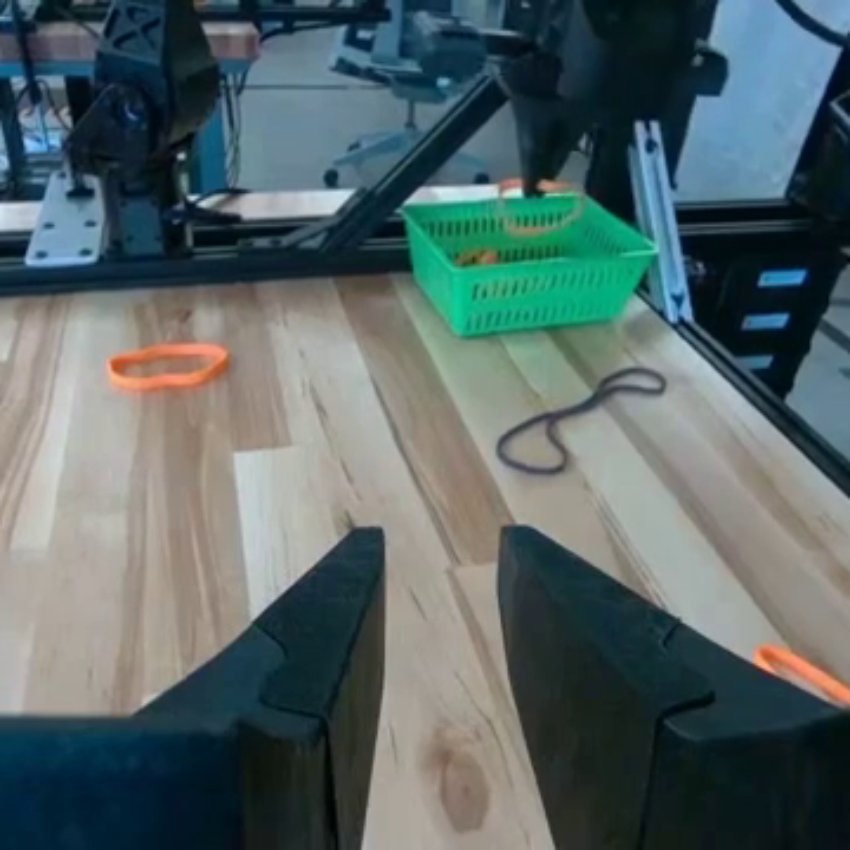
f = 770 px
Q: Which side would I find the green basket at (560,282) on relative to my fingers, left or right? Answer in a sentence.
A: I'm going with right.
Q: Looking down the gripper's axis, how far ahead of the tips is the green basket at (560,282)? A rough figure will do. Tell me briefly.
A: Approximately 41 centimeters.
